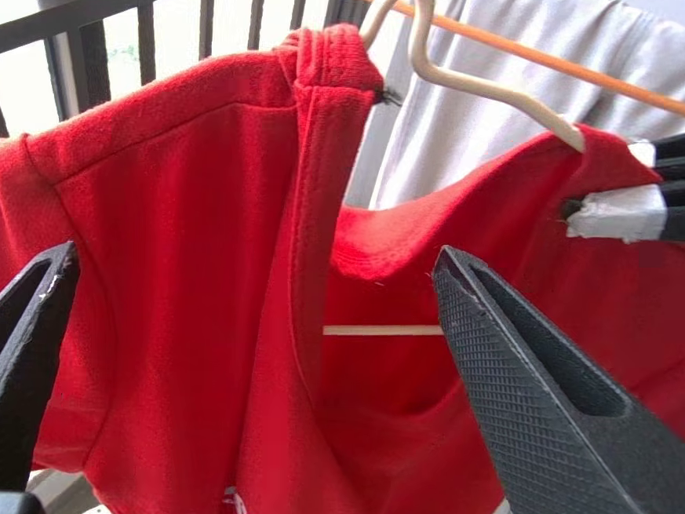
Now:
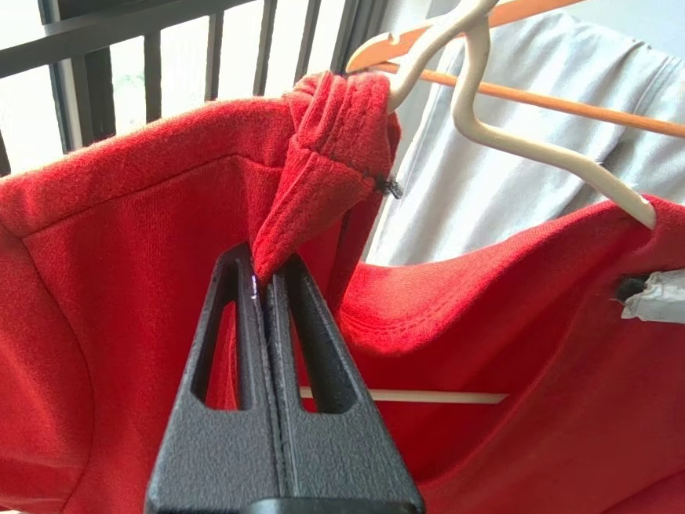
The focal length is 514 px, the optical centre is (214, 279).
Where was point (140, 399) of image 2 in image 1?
[162, 333]
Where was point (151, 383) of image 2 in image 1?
[172, 318]
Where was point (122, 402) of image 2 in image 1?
[146, 336]
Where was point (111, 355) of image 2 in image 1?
[136, 293]
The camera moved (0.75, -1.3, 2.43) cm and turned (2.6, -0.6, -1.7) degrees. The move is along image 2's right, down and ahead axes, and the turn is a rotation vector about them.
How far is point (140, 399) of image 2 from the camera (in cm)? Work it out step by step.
Same point in image 1: (162, 333)
Lens distortion: small
Without the rotation = (162, 333) rotated by (-2.6, 0.6, 1.7) degrees = (165, 355)
Shift in y = 355 - 399 = -44 px
Pixels from centre = 355 - 279 = 76 px
Depth = (focal length * move down - pixels from centre * move ahead) / shift = (514 * (-1.3) - 76 * 2.43) / (-44) = (-668.2 - 184.68) / (-44) = -852.88 / (-44) = 19.4 cm
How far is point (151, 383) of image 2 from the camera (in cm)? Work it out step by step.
Same point in image 1: (172, 318)
Lens distortion: small
Without the rotation = (172, 318) rotated by (-2.6, 0.6, 1.7) degrees = (176, 340)
Shift in y = 340 - 383 = -43 px
Pixels from centre = 340 - 279 = 61 px
Depth = (focal length * move down - pixels from centre * move ahead) / shift = (514 * (-1.3) - 61 * 2.43) / (-43) = (-668.2 - 148.23) / (-43) = -816.43 / (-43) = 19.0 cm
